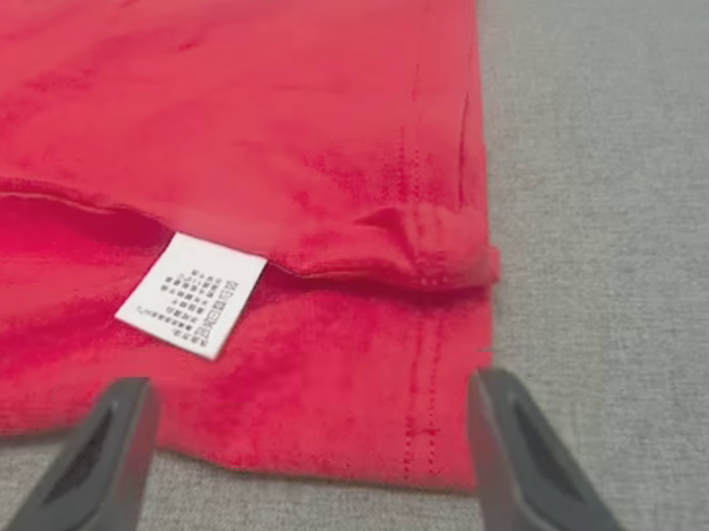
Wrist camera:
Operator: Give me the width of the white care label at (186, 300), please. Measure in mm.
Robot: 26 mm.
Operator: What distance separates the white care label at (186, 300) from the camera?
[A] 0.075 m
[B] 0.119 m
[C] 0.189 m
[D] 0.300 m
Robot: C
